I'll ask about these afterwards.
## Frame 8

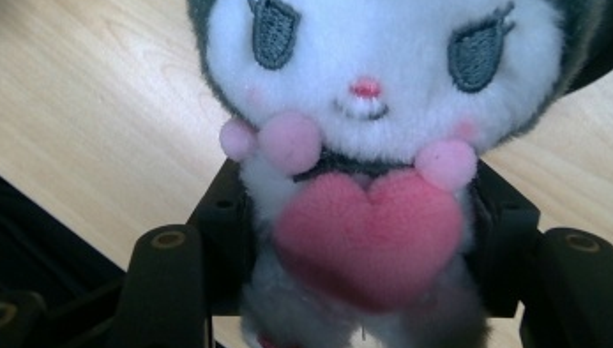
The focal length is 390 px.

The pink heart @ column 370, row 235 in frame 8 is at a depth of 2.6 inches.
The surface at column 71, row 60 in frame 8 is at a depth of 10.0 inches.
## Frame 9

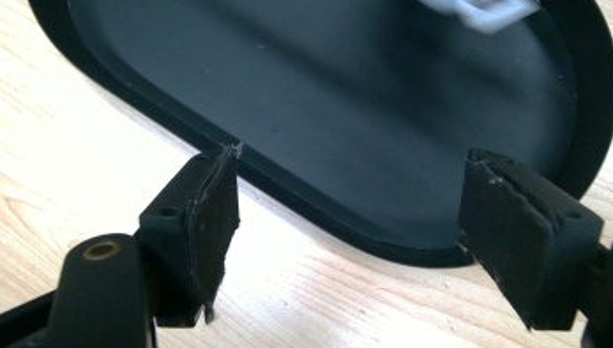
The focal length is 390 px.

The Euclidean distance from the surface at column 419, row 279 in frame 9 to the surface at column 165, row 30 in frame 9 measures 7.5 inches.
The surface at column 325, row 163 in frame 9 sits 7.9 inches from the camera.
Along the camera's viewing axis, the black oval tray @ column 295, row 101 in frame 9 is 7.9 inches out.
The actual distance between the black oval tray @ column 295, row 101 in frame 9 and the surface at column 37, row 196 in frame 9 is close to 6.3 inches.
